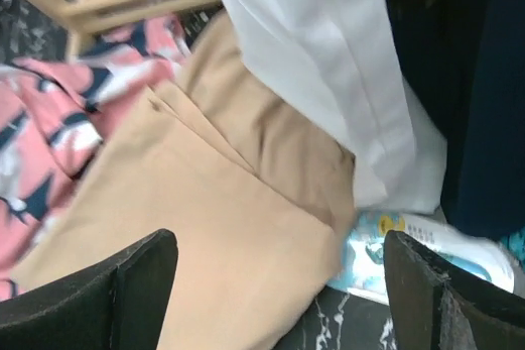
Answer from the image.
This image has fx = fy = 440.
Are my finger tips less than 900 mm off from the pink patterned garment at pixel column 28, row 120?
Yep.

